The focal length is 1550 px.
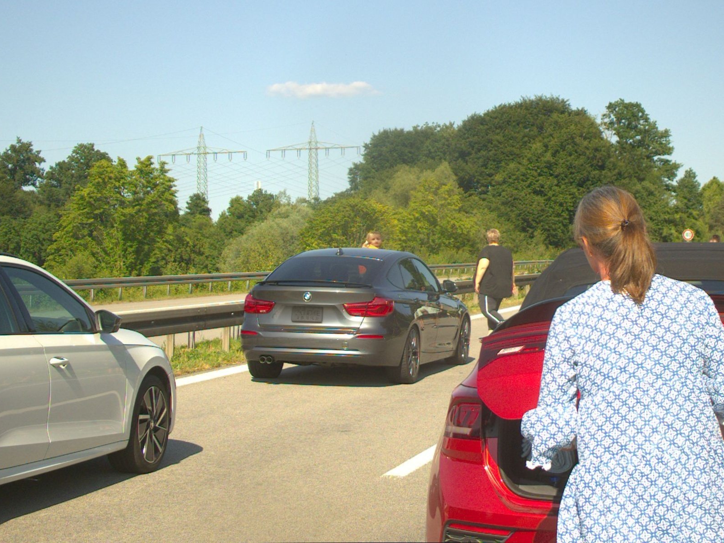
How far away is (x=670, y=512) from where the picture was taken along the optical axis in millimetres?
3835

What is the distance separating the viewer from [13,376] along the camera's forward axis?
8150 mm

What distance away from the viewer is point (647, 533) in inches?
150

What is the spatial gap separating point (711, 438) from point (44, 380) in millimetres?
5303

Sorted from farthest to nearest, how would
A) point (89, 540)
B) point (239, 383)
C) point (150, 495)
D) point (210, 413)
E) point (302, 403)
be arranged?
point (239, 383)
point (302, 403)
point (210, 413)
point (150, 495)
point (89, 540)

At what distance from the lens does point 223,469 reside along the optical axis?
10.6 meters

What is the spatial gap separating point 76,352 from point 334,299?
24.3ft

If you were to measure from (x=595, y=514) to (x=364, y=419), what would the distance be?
958 cm

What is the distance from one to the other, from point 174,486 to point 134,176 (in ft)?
212

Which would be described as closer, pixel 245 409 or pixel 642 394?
pixel 642 394

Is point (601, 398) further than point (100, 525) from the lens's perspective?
No

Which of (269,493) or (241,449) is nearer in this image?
(269,493)

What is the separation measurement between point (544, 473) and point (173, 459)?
683cm

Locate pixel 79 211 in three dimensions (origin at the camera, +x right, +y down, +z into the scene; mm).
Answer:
(-13606, -2898, 74966)

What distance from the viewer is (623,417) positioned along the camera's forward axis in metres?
3.92

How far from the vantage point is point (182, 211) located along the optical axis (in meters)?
75.6

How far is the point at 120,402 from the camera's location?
31.0 feet

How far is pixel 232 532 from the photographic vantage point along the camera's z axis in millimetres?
8189

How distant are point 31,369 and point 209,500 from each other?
4.89 feet

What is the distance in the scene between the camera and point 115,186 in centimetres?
7489

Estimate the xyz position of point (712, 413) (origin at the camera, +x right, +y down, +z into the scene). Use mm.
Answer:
(882, 357, 3900)

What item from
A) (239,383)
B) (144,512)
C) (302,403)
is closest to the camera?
(144,512)

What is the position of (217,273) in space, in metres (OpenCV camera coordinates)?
(-5.24, 0.08, 56.24)
